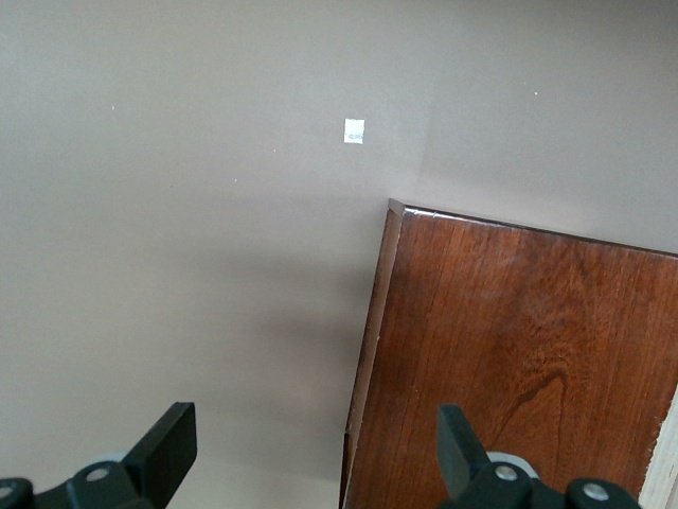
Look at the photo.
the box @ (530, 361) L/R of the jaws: Right
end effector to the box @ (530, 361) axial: 7.0 inches
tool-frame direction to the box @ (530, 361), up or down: Down
